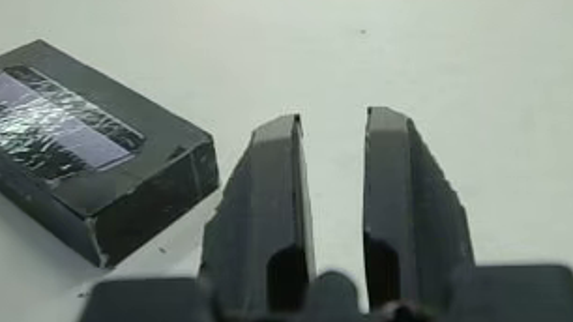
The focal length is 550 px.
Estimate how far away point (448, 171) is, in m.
0.23
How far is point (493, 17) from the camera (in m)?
0.34
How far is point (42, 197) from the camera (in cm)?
19.5
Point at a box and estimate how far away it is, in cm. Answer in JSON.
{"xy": [94, 160], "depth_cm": 20.1}
